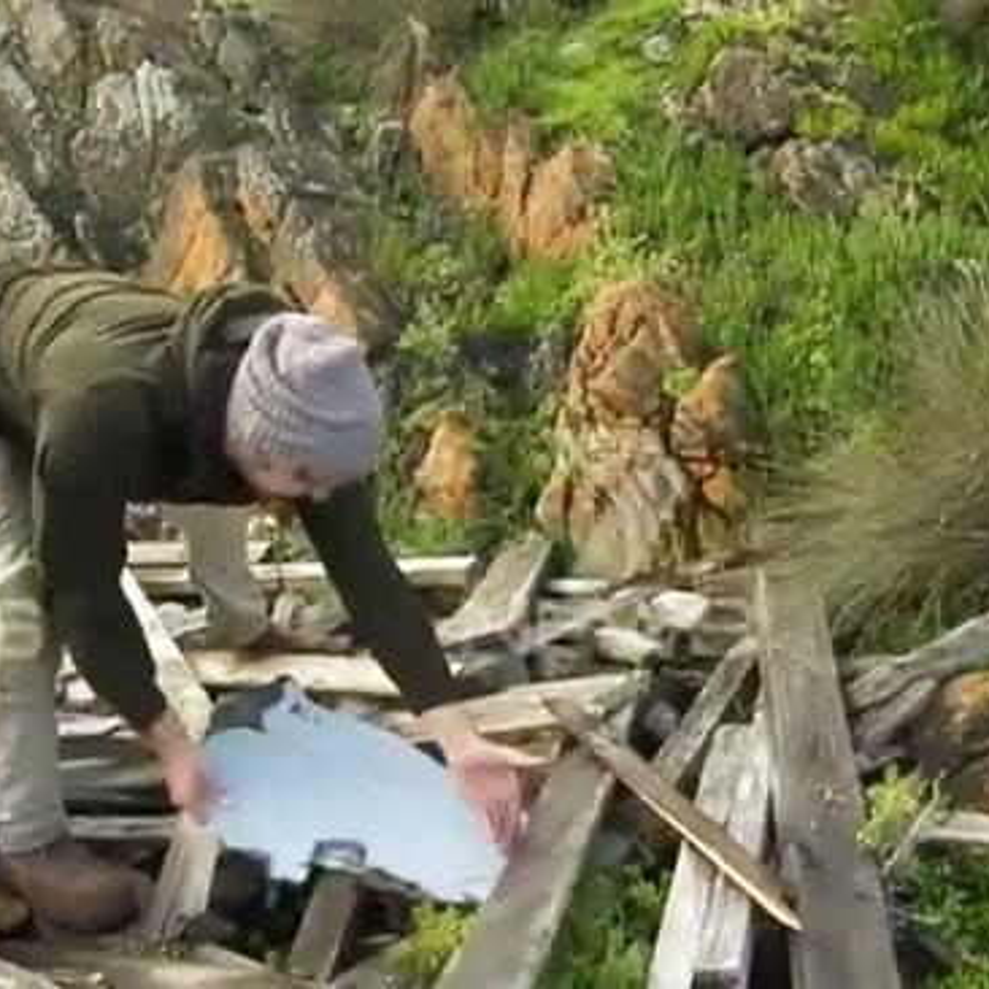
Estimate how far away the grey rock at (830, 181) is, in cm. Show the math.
Opposite edges: (768, 155), (871, 196)
Real span ≈ 31.4 cm
Span in the image = √((871 − 768)² + (196 − 155)²) = 111 px
Focal length ≈ 2330 px
Distance from the camera = focal length × real span ÷ span in the image = 2330 × 31.4 ÷ 111 = 659.1 cm
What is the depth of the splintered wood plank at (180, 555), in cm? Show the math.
Opposite edges: (128, 554), (269, 552)
Real span ≈ 34.8 cm
Span in the image = √((269 − 128)² + (554 − 552)²) = 141 px
Distance from the camera = focal length × real span ÷ span in the image = 2330 × 34.8 ÷ 141 = 575.1 cm
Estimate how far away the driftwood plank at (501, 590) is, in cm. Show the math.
Opposite edges: (543, 535), (446, 648)
Real span ≈ 34.3 cm
Span in the image = √((543 − 446)² + (648 − 535)²) = 149 px
Distance from the camera = focal length × real span ÷ span in the image = 2330 × 34.3 ÷ 149 = 536.4 cm
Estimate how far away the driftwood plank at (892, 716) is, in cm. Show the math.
Opposite edges: (855, 751), (934, 677)
Real span ≈ 22.1 cm
Span in the image = √((934 − 855)² + (751 − 677)²) = 108 px
Distance from the camera = focal length × real span ÷ span in the image = 2330 × 22.1 ÷ 108 = 476.8 cm
